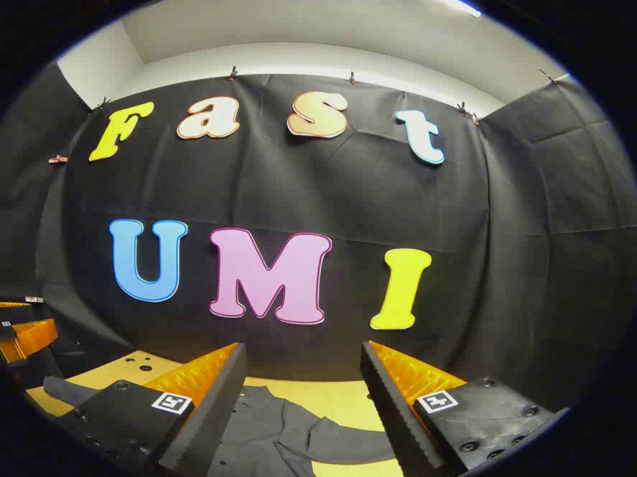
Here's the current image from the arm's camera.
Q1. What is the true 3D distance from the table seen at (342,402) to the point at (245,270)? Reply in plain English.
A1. The estimated distance from the point at (245,270) to the table seen at (342,402) is 59.8 cm.

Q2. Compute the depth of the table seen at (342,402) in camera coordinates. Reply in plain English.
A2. The depth of the table seen at (342,402) is 57.8 cm.

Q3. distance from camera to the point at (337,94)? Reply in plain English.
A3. Measured from the camera, the point at (337,94) is 82.8 cm away.

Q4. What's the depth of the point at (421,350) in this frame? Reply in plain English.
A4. The camera is separated from the point at (421,350) by 73.6 cm.

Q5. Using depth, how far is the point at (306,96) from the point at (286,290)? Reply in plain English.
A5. Taking depth into account, the point at (306,96) and the point at (286,290) are 88.2 cm apart.

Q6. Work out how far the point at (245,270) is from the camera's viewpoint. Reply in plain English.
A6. The point at (245,270) lies at roughly 67.7 cm from the camera.

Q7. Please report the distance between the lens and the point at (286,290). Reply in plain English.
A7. By my estimate, the point at (286,290) is 68.6 cm from the camera.

